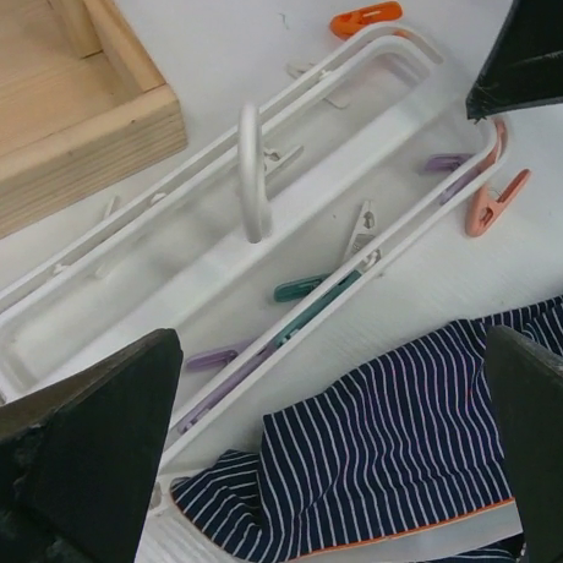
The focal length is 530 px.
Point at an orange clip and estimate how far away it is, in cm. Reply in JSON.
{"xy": [357, 21], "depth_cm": 40.4}
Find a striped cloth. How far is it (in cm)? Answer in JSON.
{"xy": [375, 465], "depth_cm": 29.7}
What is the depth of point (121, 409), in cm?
10.8
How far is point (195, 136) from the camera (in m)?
0.37
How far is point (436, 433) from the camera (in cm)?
31.2
